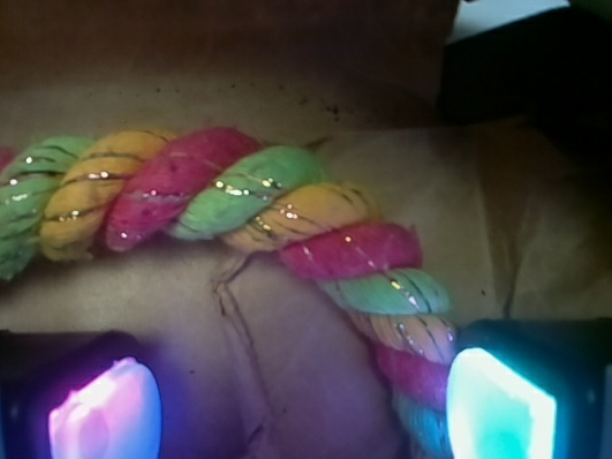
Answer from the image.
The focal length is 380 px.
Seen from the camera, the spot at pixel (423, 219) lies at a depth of 78mm.
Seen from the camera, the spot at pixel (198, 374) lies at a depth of 68mm.
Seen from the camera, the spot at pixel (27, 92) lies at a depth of 66mm.
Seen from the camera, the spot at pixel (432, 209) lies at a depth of 79mm.
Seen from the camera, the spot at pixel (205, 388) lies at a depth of 67mm.
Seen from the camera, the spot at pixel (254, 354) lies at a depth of 70mm.
